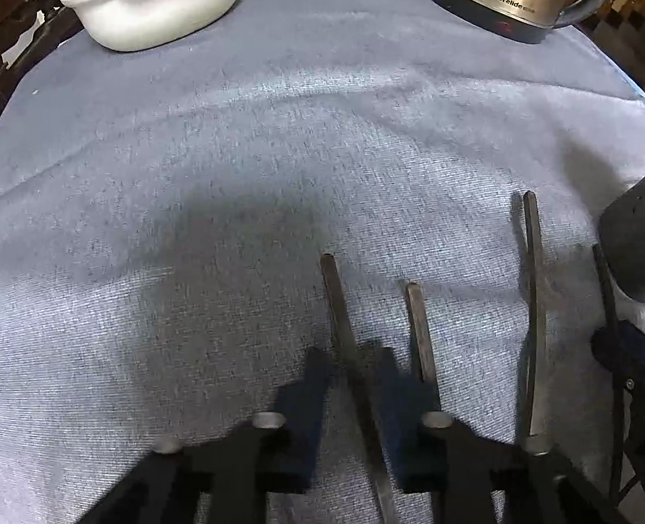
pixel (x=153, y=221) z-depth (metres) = 0.146
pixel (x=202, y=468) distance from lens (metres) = 0.063
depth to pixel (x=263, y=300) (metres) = 0.134
